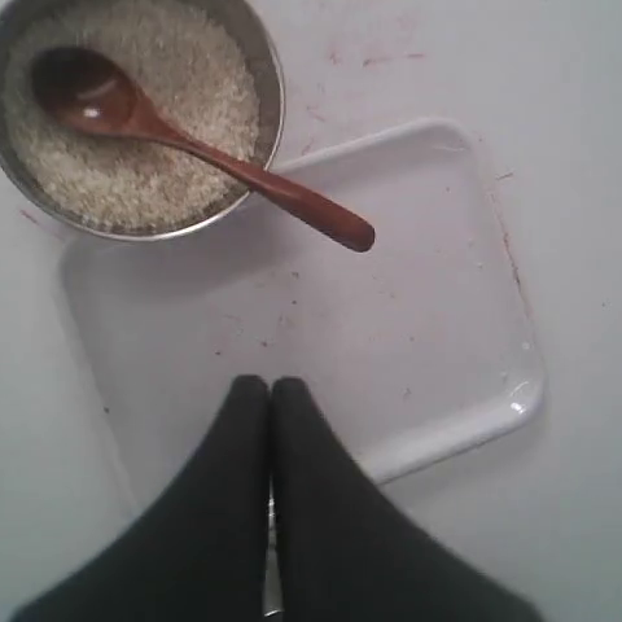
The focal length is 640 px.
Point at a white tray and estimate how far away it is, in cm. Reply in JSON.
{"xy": [408, 337], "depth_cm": 39.1}
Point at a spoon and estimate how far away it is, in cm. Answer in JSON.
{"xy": [80, 87], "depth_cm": 31.5}
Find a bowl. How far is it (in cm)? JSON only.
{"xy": [236, 18], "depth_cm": 32.3}
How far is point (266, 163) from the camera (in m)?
0.315
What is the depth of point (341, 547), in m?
0.069
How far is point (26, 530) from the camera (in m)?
0.349
